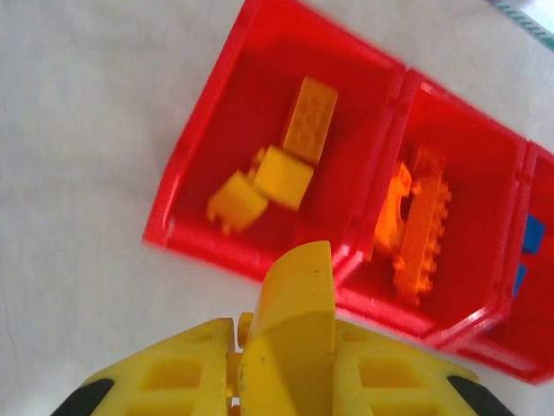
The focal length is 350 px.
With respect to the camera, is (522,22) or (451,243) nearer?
(451,243)

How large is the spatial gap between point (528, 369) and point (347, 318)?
0.17 m

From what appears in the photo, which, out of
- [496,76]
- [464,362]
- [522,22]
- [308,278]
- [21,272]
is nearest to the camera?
[308,278]

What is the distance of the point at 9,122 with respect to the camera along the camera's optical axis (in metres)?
0.23

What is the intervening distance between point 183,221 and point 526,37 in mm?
456

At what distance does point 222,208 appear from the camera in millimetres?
251

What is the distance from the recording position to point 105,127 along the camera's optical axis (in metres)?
0.25

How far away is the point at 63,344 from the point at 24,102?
16.6 centimetres

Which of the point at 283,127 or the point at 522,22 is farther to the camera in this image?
the point at 522,22

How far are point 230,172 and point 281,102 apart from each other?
2.98 inches

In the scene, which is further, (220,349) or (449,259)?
(449,259)

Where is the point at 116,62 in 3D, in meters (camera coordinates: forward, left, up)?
(0.261, 0.120, 0.109)

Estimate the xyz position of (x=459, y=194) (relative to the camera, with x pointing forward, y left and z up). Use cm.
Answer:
(31.4, -16.3, 1.2)

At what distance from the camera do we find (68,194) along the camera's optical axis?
24.2 centimetres

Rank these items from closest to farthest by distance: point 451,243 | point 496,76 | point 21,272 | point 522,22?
point 21,272 → point 451,243 → point 496,76 → point 522,22

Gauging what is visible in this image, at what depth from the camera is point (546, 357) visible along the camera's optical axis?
30.8 cm

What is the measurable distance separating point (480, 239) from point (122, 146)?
0.28 m

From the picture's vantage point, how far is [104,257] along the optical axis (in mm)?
245

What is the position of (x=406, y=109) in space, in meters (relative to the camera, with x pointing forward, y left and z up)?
(0.243, -0.089, 0.068)

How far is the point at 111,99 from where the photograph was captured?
0.26m

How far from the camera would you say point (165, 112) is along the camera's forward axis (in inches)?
10.59

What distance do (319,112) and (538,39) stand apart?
34.7 centimetres

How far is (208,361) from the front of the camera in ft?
0.22
